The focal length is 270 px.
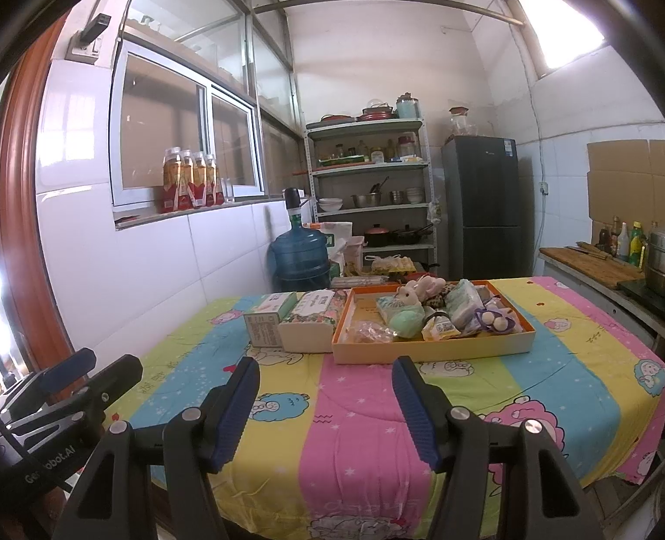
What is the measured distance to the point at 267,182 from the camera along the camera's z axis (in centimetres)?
144.4

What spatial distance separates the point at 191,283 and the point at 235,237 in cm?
32.2

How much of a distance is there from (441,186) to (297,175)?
1.331 metres

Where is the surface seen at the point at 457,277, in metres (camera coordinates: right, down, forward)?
(1.076, 0.054, 2.130)

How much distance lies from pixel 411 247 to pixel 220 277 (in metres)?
1.705

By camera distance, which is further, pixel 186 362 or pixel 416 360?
pixel 186 362

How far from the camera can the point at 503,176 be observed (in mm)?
1702

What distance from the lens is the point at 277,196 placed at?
5.280 feet

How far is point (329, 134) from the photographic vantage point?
7.191 feet

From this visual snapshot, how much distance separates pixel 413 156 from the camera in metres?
2.081

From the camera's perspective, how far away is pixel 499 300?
1.291 feet

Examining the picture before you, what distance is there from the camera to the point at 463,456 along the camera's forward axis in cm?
5.6

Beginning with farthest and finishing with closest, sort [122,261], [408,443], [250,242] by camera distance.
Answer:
[250,242] > [122,261] > [408,443]

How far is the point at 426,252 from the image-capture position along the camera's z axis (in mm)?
2234

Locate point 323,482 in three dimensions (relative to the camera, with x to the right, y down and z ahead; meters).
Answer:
(-0.007, 0.193, 0.187)

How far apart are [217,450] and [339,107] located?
8.952 ft

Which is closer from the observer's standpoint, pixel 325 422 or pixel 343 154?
pixel 325 422
